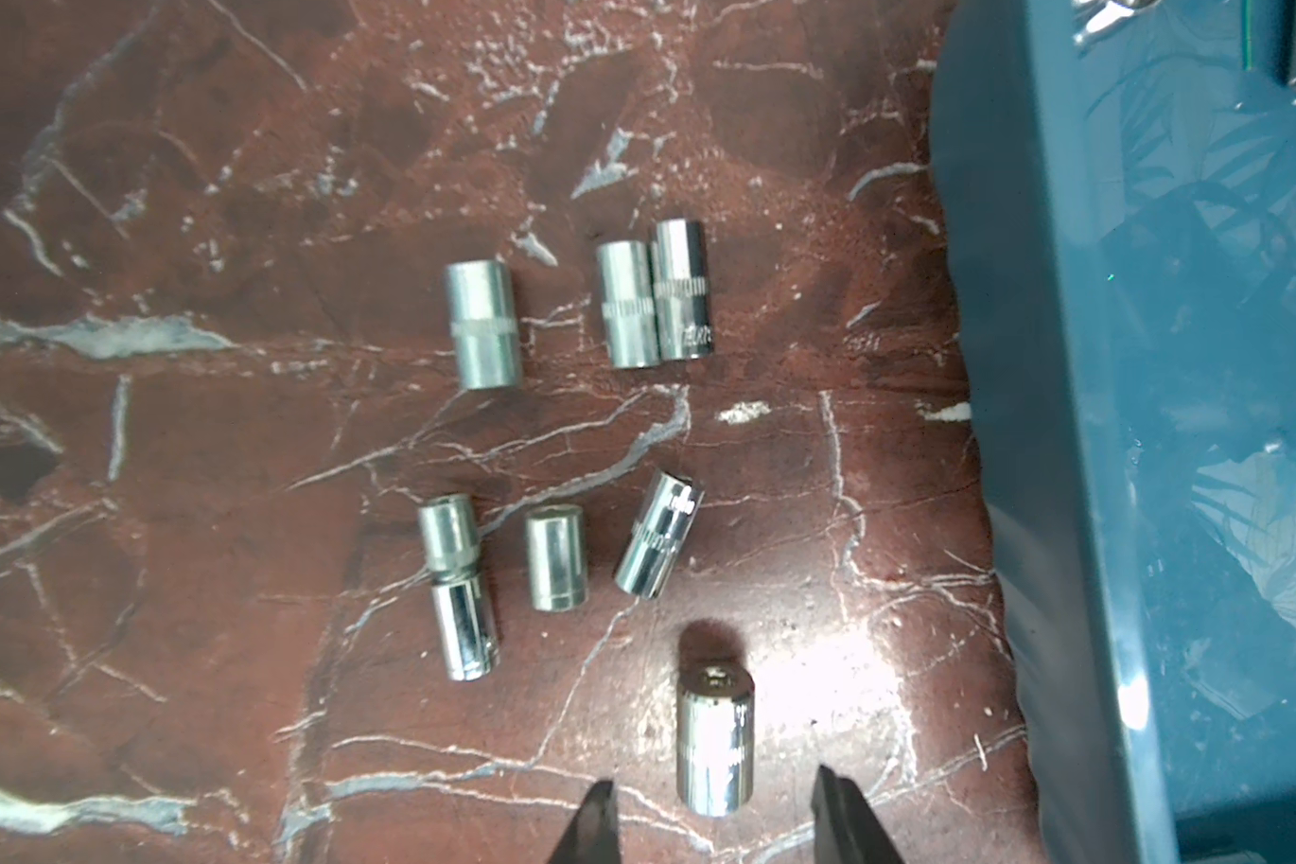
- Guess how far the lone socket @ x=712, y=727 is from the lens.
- 14 centimetres
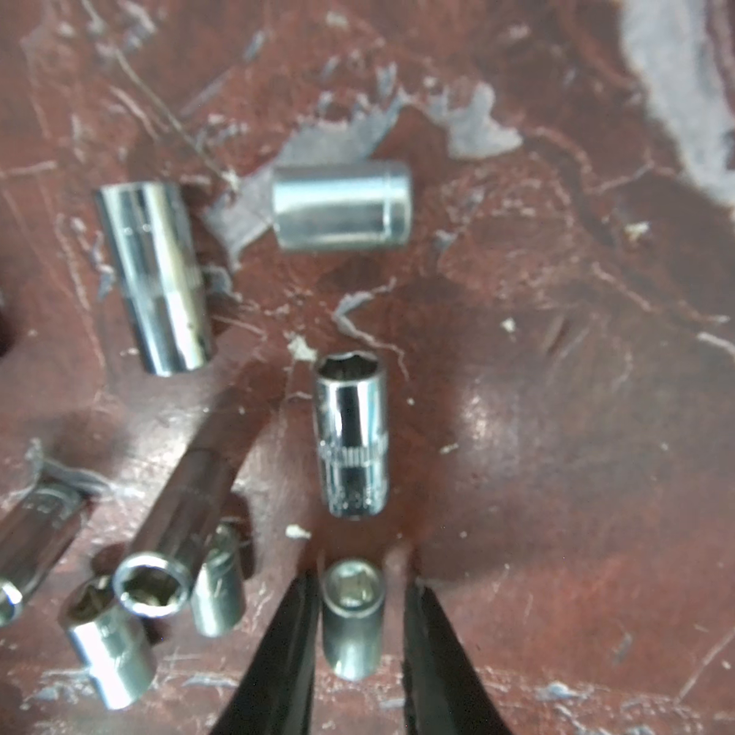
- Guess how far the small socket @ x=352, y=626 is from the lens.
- 9 centimetres
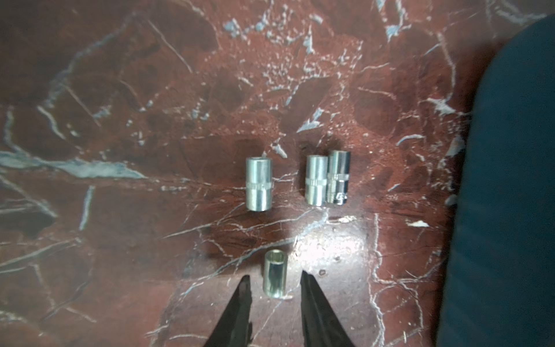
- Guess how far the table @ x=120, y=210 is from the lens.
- 10 centimetres
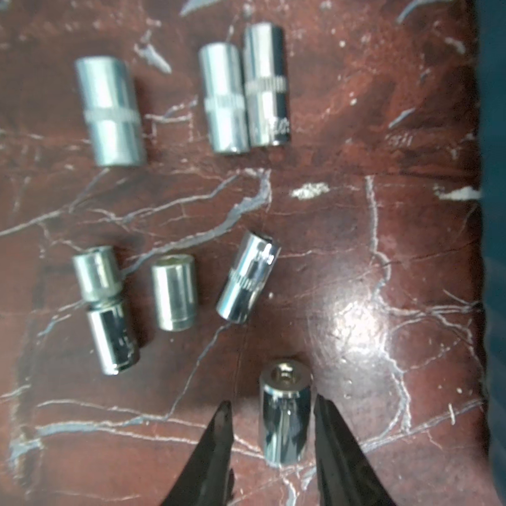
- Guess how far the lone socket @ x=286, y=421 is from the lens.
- 9 centimetres
